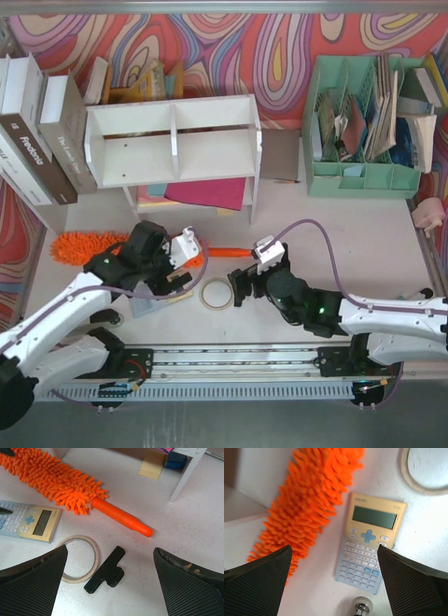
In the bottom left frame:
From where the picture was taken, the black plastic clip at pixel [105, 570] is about 9.9 inches away.
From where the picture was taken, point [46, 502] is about 12.9 inches away.
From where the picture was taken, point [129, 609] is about 9.2 inches away.
